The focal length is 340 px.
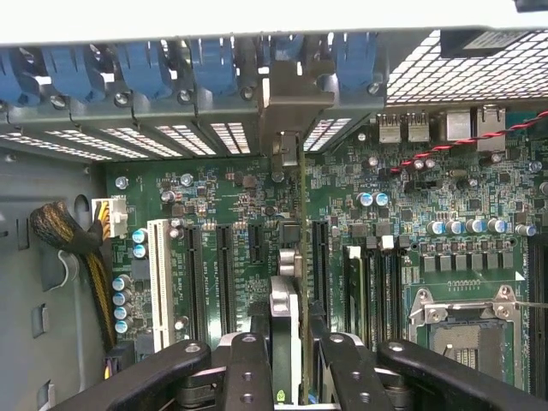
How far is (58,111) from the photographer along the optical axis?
0.108 m

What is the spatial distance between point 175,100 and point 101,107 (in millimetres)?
24

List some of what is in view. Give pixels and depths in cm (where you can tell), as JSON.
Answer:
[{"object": "gpu", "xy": [294, 249]}, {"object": "motherboard", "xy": [223, 205], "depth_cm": 21.9}]

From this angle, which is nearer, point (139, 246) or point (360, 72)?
point (360, 72)

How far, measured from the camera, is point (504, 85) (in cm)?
15.9

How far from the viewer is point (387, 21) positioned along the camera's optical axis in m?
0.068

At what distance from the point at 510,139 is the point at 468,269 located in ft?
0.297

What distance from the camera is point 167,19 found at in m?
0.067

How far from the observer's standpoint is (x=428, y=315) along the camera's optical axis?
0.721 feet

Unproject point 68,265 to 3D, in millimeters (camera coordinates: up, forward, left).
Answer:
(-29, 173, 106)

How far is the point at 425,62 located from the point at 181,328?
0.195 meters

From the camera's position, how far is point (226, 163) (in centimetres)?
21.8

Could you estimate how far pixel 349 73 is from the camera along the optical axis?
98 mm

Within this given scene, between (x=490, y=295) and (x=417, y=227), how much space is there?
68mm

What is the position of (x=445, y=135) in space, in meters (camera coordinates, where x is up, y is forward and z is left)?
(0.043, 0.194, -0.100)

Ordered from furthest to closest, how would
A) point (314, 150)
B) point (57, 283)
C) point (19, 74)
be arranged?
1. point (314, 150)
2. point (57, 283)
3. point (19, 74)

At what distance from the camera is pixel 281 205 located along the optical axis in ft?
0.719

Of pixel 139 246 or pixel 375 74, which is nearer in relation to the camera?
pixel 375 74
